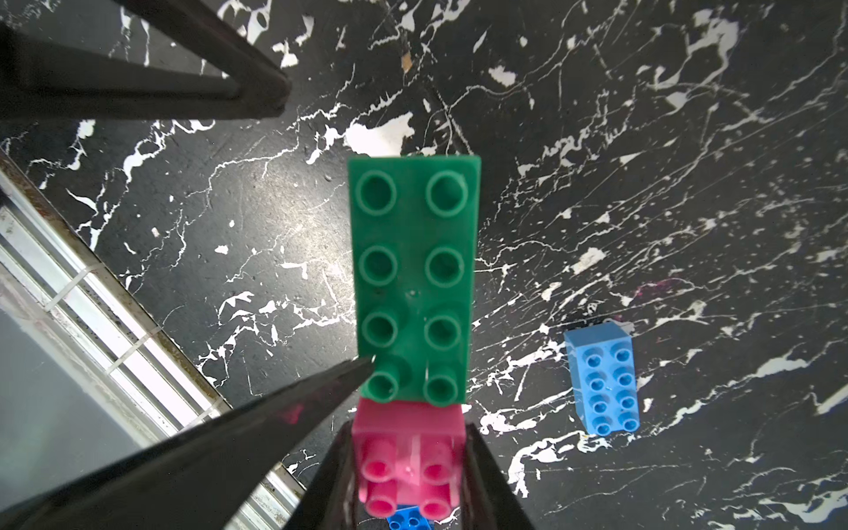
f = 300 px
How wide does the green brick @ (413, 221) measure? A rough figure will do. Write numbers in words.
Answer:
Three centimetres
Tell which is farther away: the pink brick @ (407, 435) or the light blue brick @ (599, 346).
Answer:
The light blue brick
From the image, estimate how long the green brick @ (413, 221) really is. A rough figure will do. Write numbers in words.
Answer:
Six centimetres
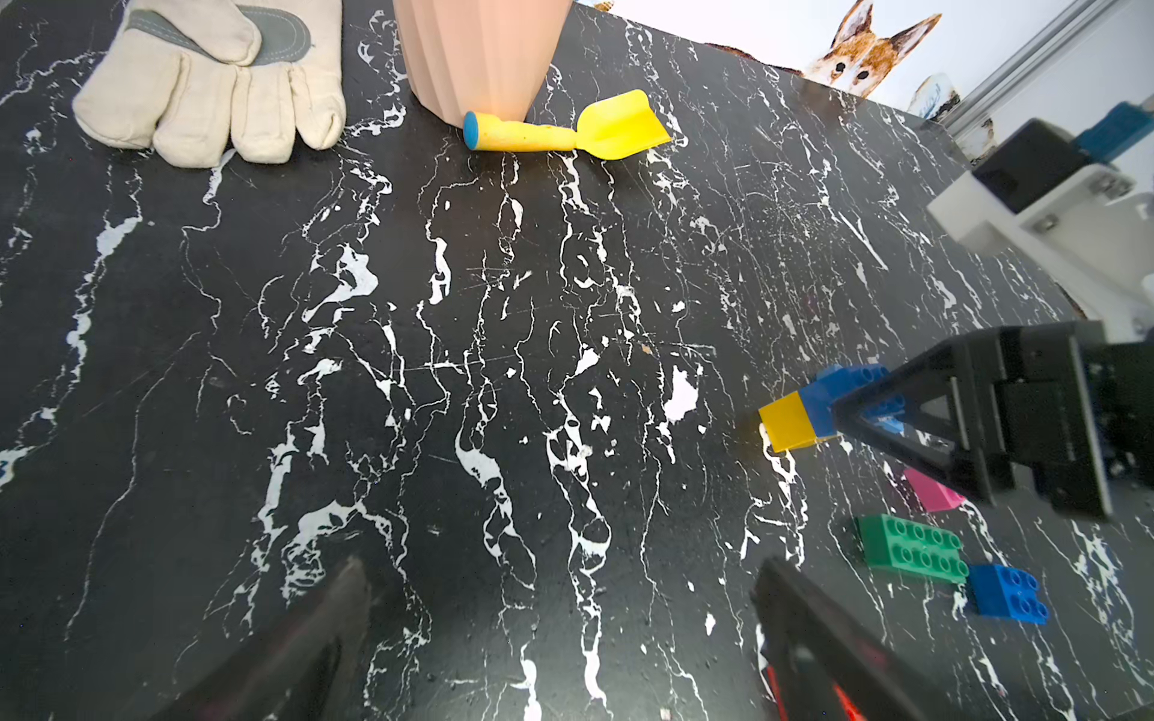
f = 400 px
How wide does the long green brick @ (907, 547) measure? A rough figure will do. Write numbers in words.
Answer:
Three centimetres
Tell which is farther away: the yellow toy shovel or the long green brick @ (907, 547).
Answer:
The yellow toy shovel
From the image, estimate how long the long green brick @ (907, 547) really is. A rough figure will do. Write numbers in words.
Answer:
Seven centimetres
